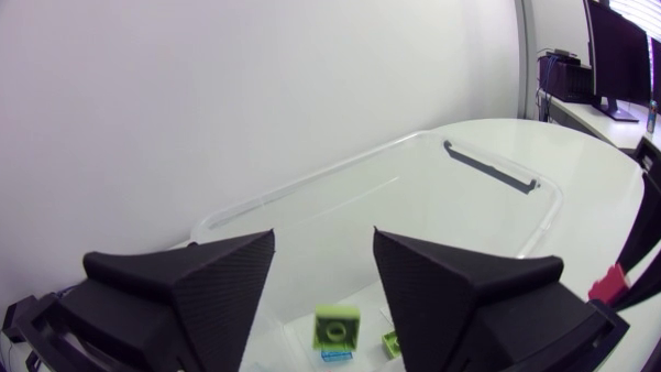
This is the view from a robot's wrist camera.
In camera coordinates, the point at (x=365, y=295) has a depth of 0.31 m.
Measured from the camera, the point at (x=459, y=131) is 0.67 m away.
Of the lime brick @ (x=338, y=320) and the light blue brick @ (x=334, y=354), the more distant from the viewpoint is the light blue brick.
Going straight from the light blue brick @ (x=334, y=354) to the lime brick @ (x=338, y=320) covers 0.11 m.
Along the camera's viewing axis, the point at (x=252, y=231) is 0.22 m out.
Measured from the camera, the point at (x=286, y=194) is 0.23 m away.
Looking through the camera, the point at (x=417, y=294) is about 0.07 m away.
